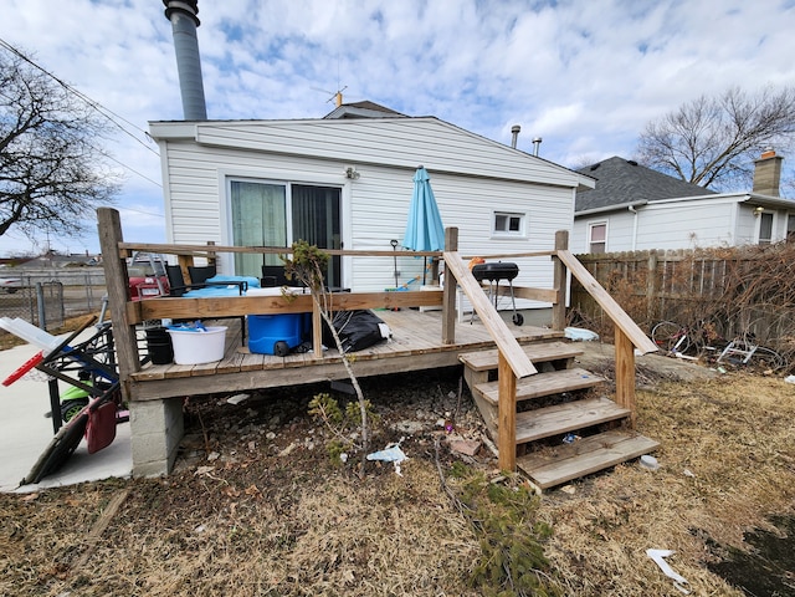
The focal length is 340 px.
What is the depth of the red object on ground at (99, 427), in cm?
236.7
